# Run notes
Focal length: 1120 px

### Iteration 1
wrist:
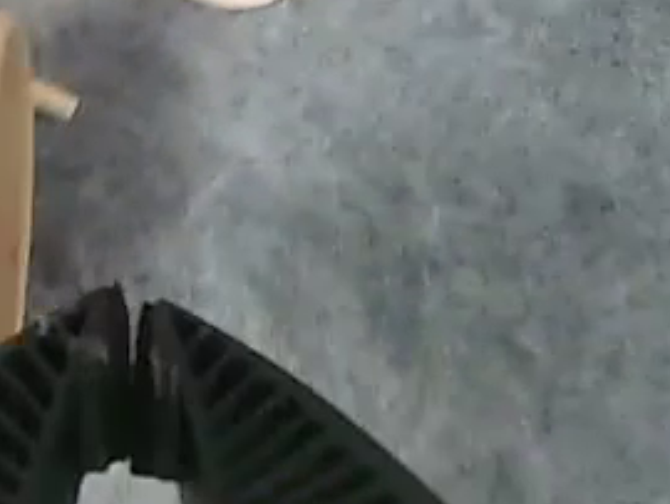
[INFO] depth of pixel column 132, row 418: 12.9 centimeters
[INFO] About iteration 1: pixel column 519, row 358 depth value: 22.8 centimeters
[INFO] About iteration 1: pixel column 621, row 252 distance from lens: 23.5 centimeters

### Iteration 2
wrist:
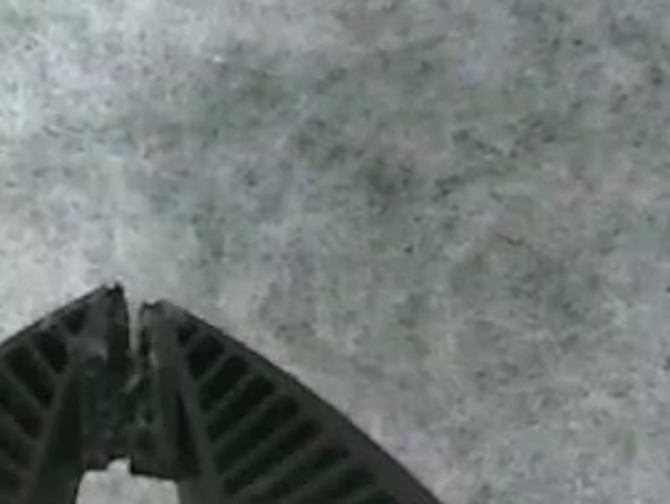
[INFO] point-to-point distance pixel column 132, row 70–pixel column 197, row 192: 1.7 centimeters
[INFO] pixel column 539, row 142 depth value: 14.0 centimeters
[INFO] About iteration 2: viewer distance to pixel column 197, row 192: 13.7 centimeters

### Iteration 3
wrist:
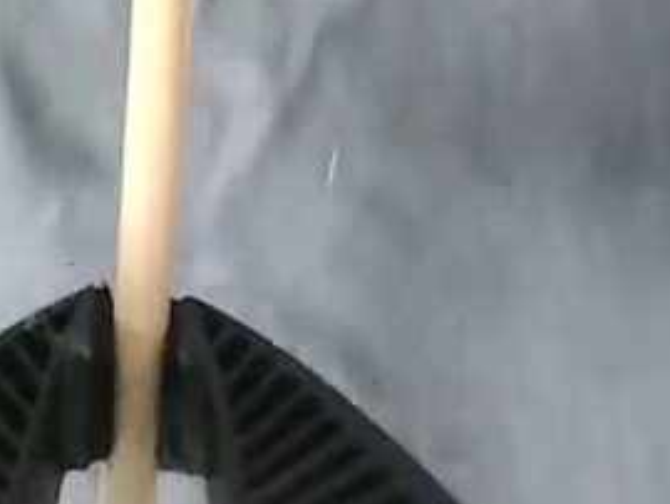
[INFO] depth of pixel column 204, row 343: 12.2 centimeters
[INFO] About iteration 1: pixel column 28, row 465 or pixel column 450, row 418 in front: pixel column 28, row 465
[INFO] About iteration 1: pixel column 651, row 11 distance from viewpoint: 24.0 centimeters
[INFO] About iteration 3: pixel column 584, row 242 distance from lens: 19.2 centimeters
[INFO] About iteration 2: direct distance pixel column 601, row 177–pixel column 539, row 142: 0.9 centimeters
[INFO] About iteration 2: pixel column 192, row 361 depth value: 11.9 centimeters
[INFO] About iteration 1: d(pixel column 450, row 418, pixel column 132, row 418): 10.6 centimeters
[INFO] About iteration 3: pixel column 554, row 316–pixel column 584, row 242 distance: 1.4 centimeters
